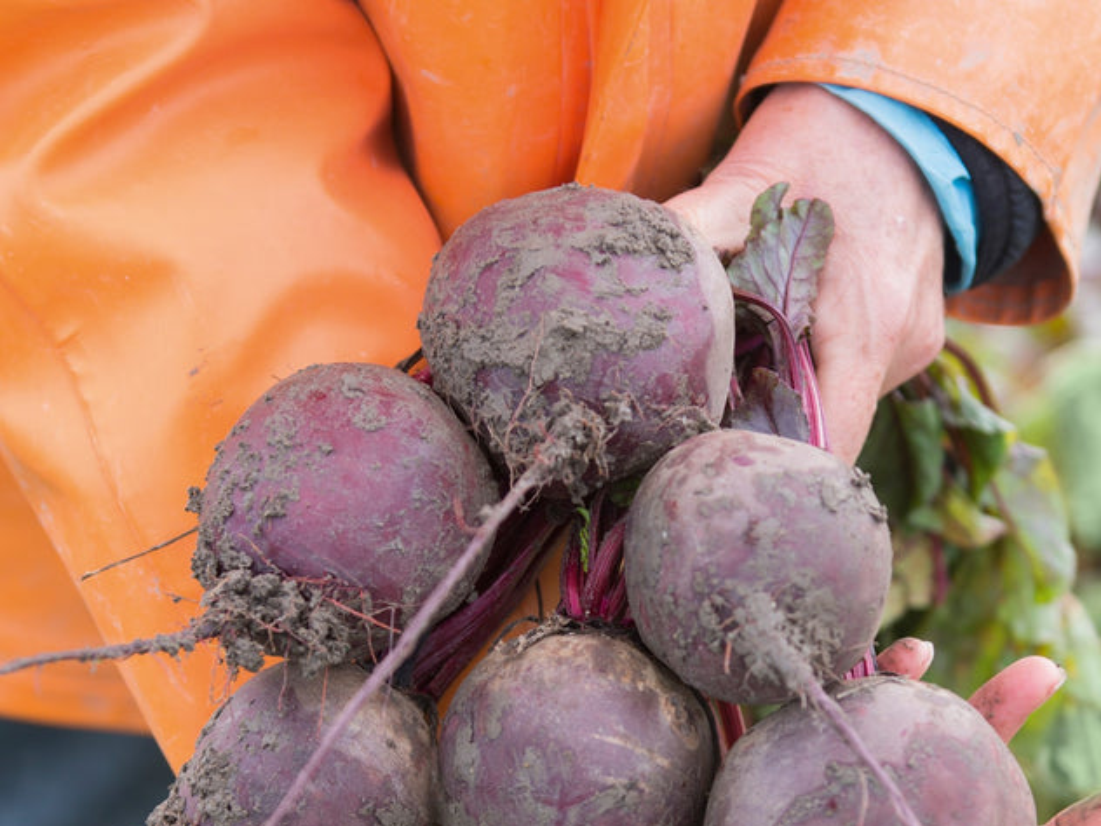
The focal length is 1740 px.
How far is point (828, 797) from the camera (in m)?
0.474
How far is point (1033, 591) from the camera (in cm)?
70.3
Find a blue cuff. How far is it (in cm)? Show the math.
Pixel: (932, 169)
Opposite edges: (859, 88), (974, 274)
Span in the image = √((974 − 859)² + (274 − 88)²) = 219 px
Real span ≈ 7.1 cm
Depth = focal length × real span / span in the image = 1740 × 7.1 / 219 = 56.4 cm
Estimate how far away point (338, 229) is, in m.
0.532
